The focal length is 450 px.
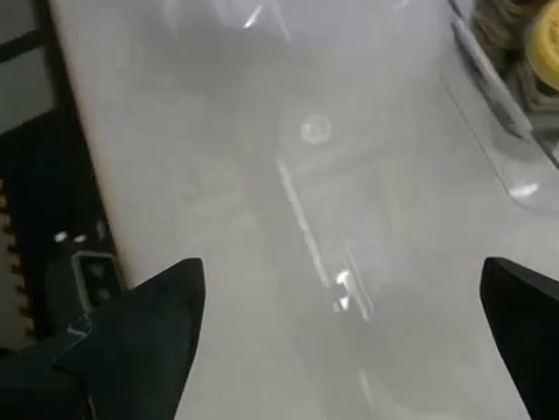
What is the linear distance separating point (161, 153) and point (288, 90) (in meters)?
0.113

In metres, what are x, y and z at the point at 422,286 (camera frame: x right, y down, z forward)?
(0.097, 0.051, 0.303)

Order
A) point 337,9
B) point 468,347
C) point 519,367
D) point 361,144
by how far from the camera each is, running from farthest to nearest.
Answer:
point 337,9 → point 361,144 → point 468,347 → point 519,367

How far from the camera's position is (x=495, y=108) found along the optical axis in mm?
312

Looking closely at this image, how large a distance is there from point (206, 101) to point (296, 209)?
0.386 feet

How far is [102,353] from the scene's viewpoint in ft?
0.213

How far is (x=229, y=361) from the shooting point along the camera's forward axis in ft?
1.066

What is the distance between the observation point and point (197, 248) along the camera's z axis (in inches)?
13.69

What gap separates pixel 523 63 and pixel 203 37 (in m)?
0.255

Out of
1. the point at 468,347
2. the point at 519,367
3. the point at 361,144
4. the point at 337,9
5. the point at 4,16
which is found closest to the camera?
the point at 519,367

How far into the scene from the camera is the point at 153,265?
35.3cm

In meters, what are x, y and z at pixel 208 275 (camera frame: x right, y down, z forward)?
(-0.051, 0.048, 0.341)

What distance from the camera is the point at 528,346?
88 mm

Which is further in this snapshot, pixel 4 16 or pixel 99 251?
pixel 4 16

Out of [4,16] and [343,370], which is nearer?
[343,370]

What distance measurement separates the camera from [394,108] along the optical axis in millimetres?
333

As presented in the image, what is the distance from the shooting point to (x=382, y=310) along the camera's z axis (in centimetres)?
30.6

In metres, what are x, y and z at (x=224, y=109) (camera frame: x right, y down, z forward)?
(-0.043, -0.079, 0.366)

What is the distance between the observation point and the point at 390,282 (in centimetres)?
30.9

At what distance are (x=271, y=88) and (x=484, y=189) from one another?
176mm

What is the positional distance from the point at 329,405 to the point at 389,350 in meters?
0.054

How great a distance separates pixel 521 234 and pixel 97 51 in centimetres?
37.3
